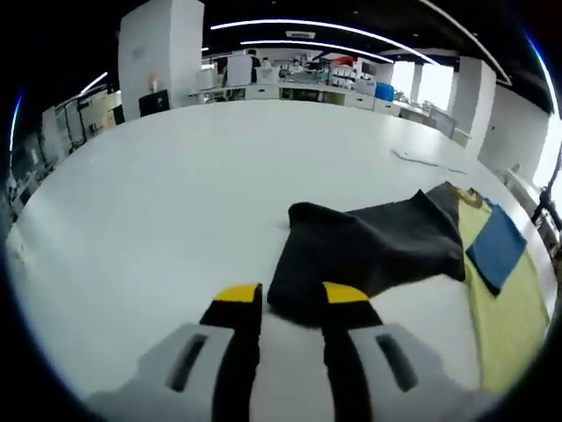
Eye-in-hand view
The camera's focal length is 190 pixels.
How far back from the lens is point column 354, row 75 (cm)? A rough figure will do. Roughly 459 cm.
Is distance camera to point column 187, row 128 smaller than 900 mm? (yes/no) Yes.
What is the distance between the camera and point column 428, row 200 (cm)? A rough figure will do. Roughly 20 cm.
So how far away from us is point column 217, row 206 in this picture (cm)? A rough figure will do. Roughly 20 cm.
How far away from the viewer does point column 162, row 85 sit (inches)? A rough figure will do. Roughly 59 in.
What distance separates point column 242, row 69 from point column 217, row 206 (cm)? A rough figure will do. Roughly 221 cm.
